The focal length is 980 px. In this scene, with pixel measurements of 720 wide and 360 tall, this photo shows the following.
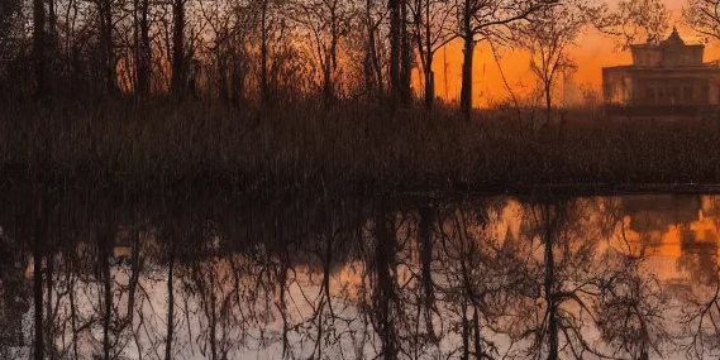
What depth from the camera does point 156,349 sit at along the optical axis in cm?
571

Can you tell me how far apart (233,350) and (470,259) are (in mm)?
3109

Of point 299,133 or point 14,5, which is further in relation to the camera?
point 14,5

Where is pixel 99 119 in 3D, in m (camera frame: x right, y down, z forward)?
(-4.23, -0.99, 16.19)

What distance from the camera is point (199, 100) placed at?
54.7ft

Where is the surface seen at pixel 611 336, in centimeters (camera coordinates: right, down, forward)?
(149, 92, 578)

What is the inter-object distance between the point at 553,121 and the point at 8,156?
27999 millimetres

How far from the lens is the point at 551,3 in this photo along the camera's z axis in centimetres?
2562

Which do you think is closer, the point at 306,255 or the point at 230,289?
the point at 230,289

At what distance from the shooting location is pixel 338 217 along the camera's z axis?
1108cm

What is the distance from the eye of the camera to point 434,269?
7899 mm

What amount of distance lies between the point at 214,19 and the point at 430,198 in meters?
16.5

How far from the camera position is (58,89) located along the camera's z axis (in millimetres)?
20235

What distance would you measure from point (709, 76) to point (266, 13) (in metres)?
38.1

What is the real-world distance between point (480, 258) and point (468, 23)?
60.2 ft

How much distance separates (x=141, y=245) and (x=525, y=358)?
482 cm

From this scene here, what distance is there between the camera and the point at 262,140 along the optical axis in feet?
46.7

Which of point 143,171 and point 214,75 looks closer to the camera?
point 143,171

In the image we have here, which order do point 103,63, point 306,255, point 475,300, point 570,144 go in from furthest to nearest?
point 103,63 → point 570,144 → point 306,255 → point 475,300

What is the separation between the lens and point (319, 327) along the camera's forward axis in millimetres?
6182

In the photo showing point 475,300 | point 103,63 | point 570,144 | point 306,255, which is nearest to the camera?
point 475,300

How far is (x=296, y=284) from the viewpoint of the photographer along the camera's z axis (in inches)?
294

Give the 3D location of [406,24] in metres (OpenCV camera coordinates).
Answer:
(1.19, -3.97, 24.94)
